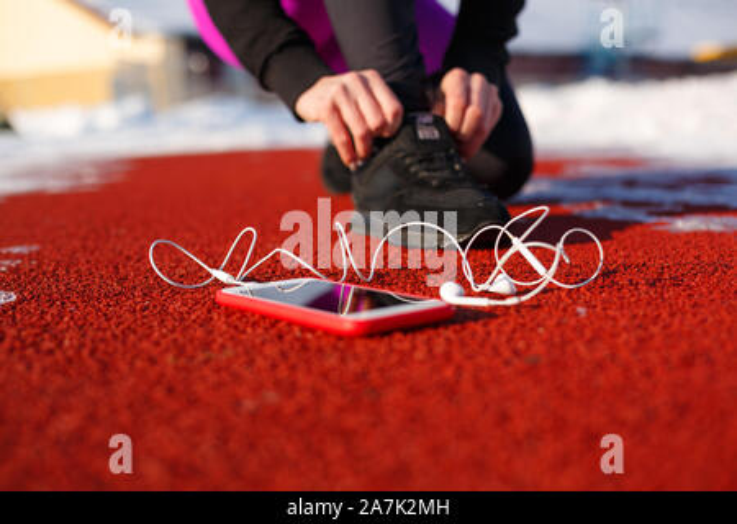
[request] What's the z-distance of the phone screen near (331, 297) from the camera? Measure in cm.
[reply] About 56.3 cm from the camera.
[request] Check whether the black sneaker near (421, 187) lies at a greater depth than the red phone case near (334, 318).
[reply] yep
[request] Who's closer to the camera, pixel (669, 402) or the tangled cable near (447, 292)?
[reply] That would be pixel (669, 402).
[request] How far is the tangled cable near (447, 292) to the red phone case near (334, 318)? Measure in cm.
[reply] Best guess: 8.6 cm.
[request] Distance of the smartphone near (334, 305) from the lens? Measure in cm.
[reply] I'd estimate 54.7 cm.
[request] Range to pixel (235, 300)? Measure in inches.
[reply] 22.7 in from the camera.
